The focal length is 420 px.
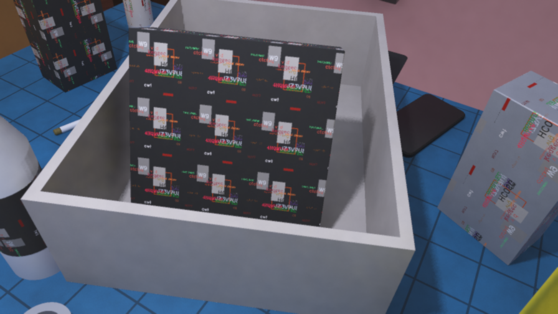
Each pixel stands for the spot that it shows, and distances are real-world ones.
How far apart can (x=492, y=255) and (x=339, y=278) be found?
210 mm

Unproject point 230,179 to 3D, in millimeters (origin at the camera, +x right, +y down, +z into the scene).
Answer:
(-49, 22, 426)

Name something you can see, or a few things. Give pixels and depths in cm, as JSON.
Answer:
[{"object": "phone", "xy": [425, 123], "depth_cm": 60.4}, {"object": "box", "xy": [231, 123], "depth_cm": 40.8}]

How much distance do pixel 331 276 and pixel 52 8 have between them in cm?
49.3

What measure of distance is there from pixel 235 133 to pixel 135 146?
0.103 metres

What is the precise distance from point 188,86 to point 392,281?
0.251m

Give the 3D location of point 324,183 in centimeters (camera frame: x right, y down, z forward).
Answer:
(4.5, 2.6, 41.9)

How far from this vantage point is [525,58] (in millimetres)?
2124

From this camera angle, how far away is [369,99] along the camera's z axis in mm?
559

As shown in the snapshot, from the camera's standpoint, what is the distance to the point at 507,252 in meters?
0.439

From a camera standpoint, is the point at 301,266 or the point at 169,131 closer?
the point at 301,266

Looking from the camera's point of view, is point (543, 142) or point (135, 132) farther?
point (135, 132)

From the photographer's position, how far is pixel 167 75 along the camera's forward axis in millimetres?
400

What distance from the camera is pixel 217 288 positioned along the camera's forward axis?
15.01 inches

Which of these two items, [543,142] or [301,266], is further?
[543,142]

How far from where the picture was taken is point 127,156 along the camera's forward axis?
491 millimetres

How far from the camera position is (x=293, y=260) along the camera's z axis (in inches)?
13.23

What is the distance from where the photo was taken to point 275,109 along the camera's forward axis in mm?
401
